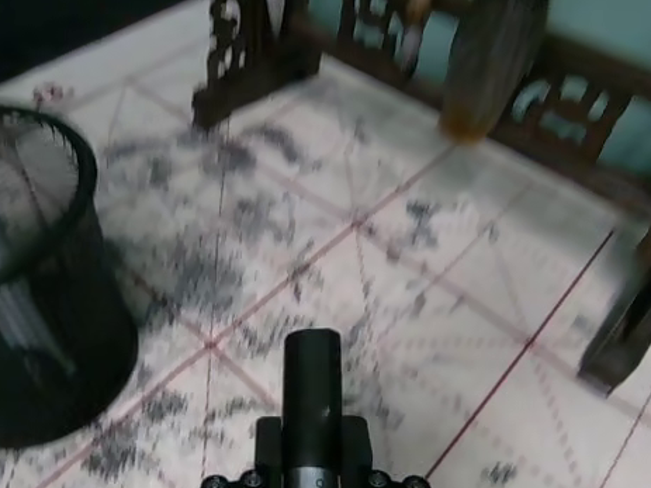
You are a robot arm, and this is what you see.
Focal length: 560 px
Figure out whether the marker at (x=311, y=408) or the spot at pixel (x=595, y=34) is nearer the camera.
The marker at (x=311, y=408) sits closer.
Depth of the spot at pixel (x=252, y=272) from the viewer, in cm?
About 25.9 cm from the camera.
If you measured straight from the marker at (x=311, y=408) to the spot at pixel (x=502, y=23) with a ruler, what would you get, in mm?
147 mm or so.
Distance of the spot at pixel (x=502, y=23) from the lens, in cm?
About 20.0 cm.
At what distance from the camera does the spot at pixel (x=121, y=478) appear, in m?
I'd say 0.191 m.
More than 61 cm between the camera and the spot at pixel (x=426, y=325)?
No
